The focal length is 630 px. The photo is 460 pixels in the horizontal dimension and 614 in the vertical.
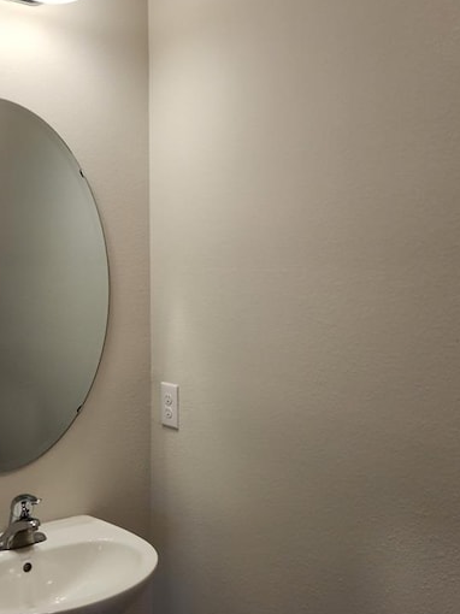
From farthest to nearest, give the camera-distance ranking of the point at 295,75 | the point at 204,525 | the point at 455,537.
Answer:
the point at 204,525 > the point at 295,75 > the point at 455,537

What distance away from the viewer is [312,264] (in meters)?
1.32

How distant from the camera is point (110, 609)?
4.11 ft

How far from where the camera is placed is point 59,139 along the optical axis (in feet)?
5.22

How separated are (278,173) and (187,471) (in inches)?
31.5

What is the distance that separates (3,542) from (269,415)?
2.25 feet

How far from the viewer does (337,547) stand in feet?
4.15

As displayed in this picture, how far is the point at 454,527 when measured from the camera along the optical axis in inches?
42.3

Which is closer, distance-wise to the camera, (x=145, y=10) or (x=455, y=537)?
(x=455, y=537)

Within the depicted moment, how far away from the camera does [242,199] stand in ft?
4.85

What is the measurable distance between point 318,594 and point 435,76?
102 centimetres

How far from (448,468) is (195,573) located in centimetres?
83

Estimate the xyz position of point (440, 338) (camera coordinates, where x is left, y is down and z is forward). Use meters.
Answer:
(-0.36, 0.06, 1.11)

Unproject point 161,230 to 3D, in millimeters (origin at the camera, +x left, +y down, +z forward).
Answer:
(188, -207, 1737)

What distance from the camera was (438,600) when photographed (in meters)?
1.09

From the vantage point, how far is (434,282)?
1.12m

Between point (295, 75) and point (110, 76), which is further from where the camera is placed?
point (110, 76)

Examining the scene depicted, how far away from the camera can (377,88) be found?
121cm

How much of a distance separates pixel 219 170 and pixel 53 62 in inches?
19.5

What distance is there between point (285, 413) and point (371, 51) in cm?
73

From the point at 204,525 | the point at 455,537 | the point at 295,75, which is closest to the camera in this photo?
the point at 455,537

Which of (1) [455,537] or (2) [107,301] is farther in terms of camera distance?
(2) [107,301]

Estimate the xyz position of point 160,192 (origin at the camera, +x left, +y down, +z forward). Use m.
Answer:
(0.19, -0.31, 1.74)
